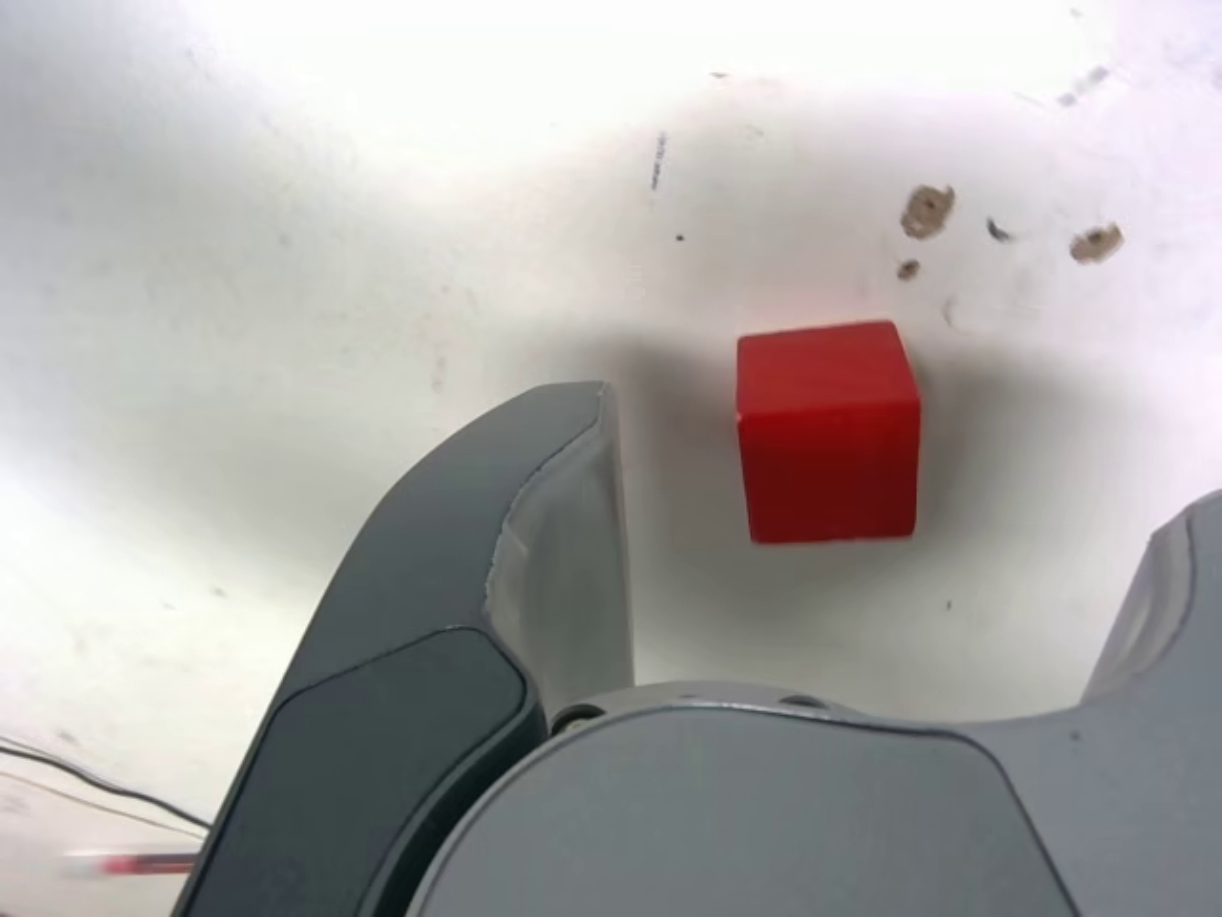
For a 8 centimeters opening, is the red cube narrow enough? Yes.
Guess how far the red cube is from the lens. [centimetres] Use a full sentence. The camera sees the red cube at a depth of 16.6 centimeters.
